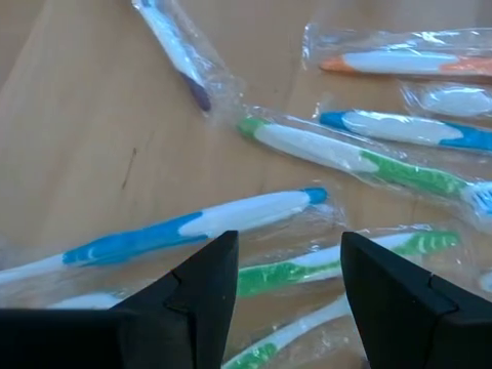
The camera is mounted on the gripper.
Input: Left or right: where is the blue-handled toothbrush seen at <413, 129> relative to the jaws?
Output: right
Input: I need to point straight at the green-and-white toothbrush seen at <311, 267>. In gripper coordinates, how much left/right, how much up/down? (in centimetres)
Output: 1.3 to the right and 2.6 down
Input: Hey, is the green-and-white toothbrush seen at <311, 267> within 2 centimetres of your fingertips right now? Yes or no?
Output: no
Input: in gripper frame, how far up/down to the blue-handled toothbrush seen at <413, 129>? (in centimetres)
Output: 2.6 up
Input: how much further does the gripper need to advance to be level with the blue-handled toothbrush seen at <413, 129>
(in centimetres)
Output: 7.0
